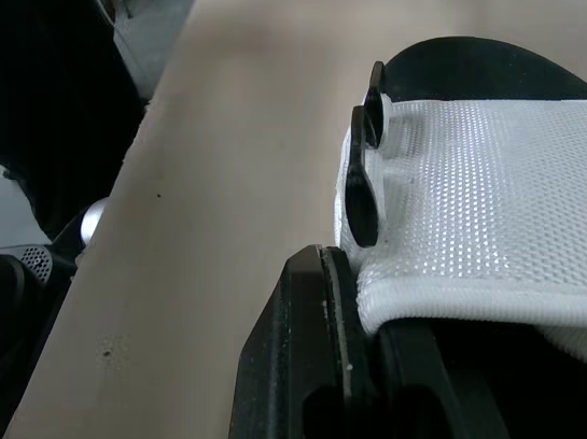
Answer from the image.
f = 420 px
Which is farther out, the spot at pixel (171, 201) or the spot at pixel (61, 327)? Answer in JSON.
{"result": "spot at pixel (171, 201)"}
Tell me the distance from the viewpoint to the spot at pixel (225, 314). Use centimetres. Answer in JSON.
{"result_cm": 12.3}
What's the z-distance of the spot at pixel (336, 85) from the camera, in centimetres? Answer in JSON.
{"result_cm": 18.1}
